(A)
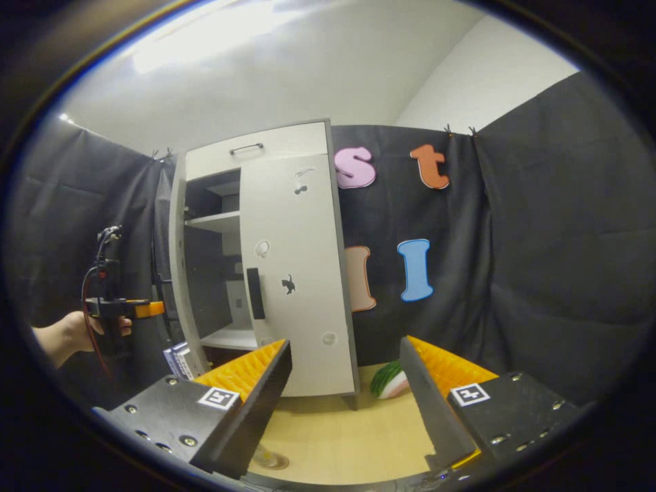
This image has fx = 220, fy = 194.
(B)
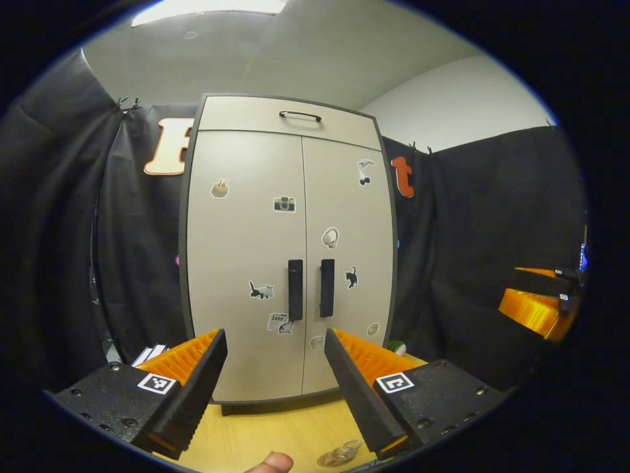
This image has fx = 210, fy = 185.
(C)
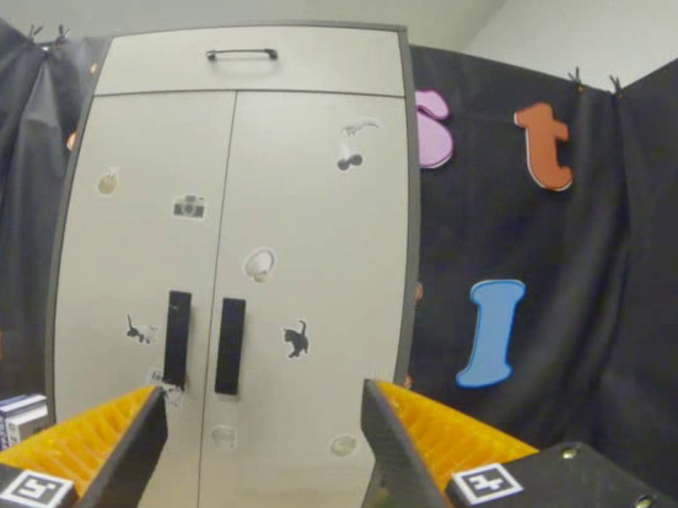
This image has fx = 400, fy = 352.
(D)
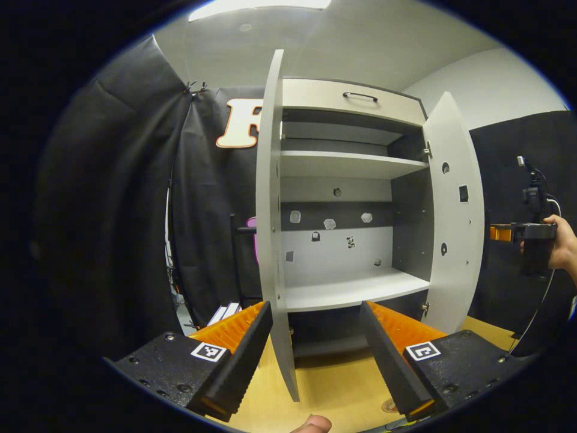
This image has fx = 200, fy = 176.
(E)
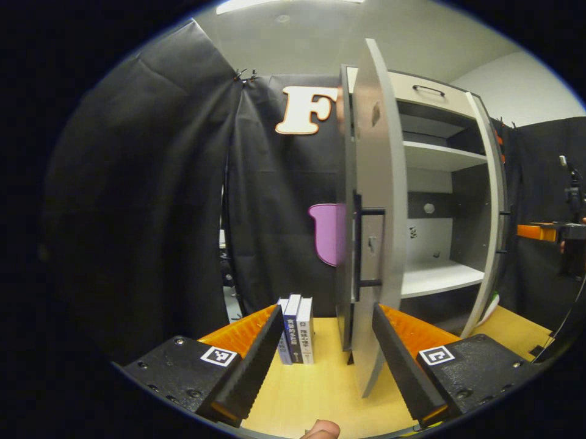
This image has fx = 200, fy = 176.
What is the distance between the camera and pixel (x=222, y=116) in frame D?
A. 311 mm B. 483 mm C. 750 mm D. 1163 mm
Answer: C
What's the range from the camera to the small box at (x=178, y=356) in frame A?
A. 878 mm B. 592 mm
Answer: B
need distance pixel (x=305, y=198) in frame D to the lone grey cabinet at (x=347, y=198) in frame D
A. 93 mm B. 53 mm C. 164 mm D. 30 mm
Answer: C
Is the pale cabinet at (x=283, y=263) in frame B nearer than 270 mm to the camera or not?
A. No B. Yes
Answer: A
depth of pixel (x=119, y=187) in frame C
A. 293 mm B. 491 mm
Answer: B
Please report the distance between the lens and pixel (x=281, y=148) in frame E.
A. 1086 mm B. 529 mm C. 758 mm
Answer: C
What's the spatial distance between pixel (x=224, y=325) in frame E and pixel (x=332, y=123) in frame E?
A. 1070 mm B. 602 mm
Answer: A
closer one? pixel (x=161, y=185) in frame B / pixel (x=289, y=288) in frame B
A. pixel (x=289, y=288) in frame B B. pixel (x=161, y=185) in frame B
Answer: A
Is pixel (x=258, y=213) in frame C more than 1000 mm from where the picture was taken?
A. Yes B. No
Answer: B
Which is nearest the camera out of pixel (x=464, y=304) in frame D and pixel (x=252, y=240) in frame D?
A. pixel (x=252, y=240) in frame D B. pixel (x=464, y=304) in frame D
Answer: B
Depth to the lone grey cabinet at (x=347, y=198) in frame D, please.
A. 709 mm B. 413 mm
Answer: A
